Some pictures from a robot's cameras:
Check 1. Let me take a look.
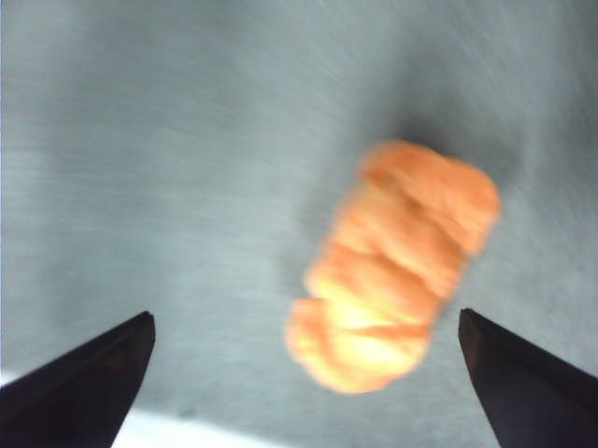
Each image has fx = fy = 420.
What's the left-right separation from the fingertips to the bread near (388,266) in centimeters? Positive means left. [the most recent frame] -3.1
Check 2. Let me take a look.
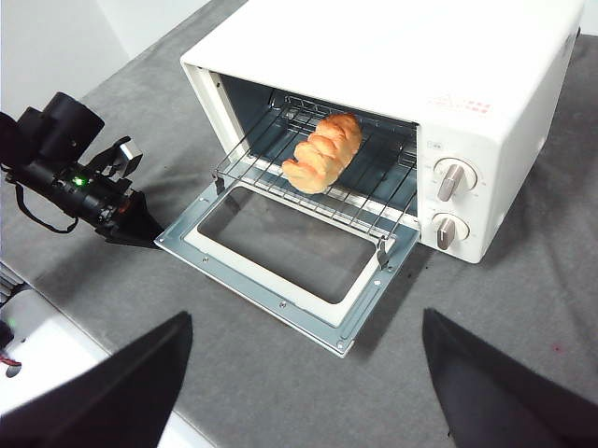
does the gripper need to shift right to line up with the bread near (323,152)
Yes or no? Yes
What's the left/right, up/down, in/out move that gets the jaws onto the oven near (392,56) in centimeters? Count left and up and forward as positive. [-8.0, 7.4, 32.2]
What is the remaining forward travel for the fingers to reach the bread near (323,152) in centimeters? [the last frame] 34.4
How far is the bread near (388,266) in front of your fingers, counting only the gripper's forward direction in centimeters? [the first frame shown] 4.4
